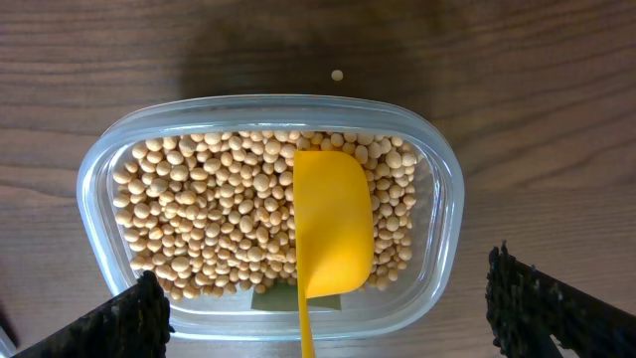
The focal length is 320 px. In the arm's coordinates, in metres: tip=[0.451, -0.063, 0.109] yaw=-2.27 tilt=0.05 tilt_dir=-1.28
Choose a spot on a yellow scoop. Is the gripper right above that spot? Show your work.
Yellow scoop: at (333, 219)
Where the gripper would land: (312, 227)
Gap right in the picture ≈ 0.008 m
Gap up in the picture ≈ 0.003 m
Picture right, in the arm's axes = (cos(yaw), sin(yaw)) = (cos(-2.27), sin(-2.27)) = (-0.644, -0.765)
Picture up, in the arm's axes = (-sin(yaw), cos(yaw)) = (0.765, -0.644)
Move = gap right · picture right + gap up · picture up = 0.008 · (-0.644, -0.765) + 0.003 · (0.765, -0.644) = (-0.003, -0.008) m
New position = tip + move = (0.451, -0.063) + (-0.003, -0.008) = (0.448, -0.071) m
Distance to move = √((-0.003)² + (-0.008)²) = 0.009 m
Lined up (within 0.02 m)? 0.009 < 0.02, so yes
